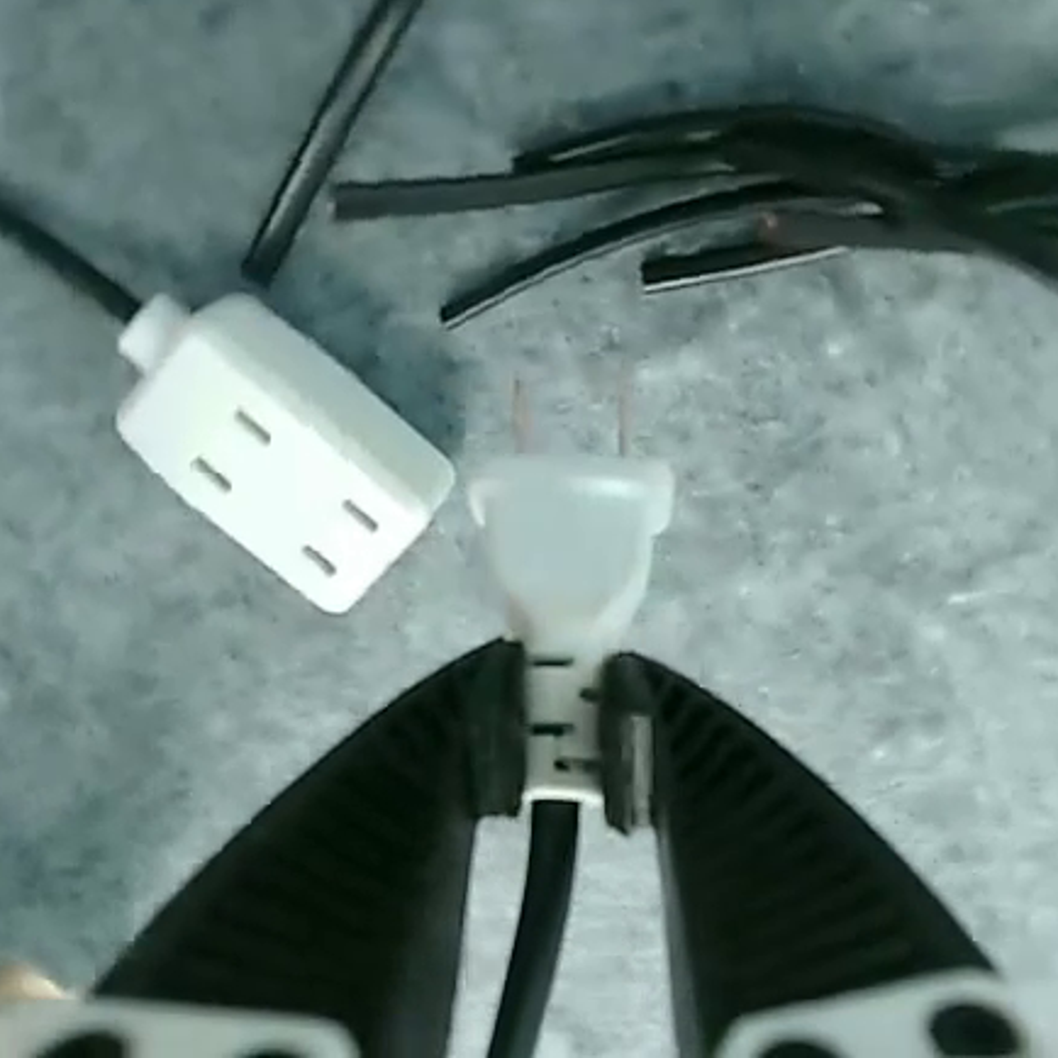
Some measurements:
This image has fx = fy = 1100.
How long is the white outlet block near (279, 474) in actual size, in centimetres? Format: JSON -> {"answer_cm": 5.7}
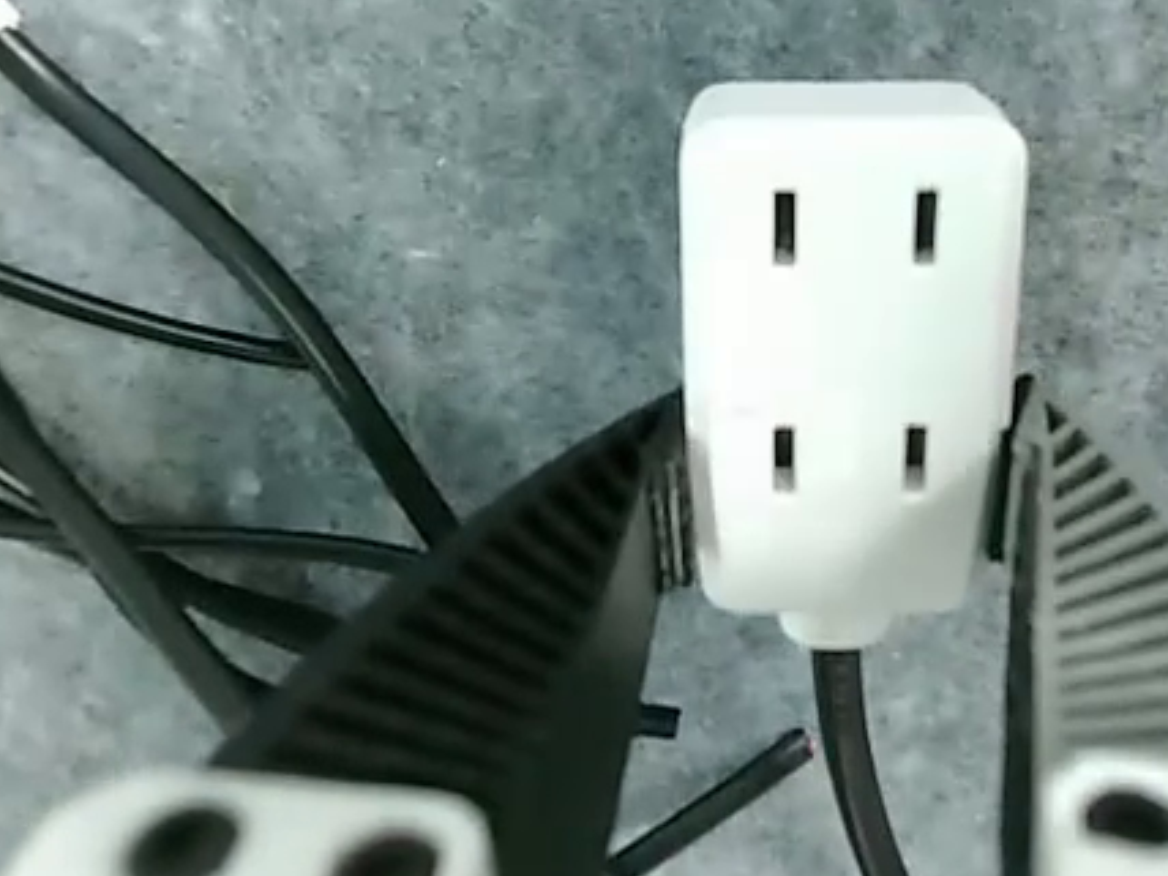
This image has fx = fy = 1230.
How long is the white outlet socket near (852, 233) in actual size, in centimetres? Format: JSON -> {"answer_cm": 5.9}
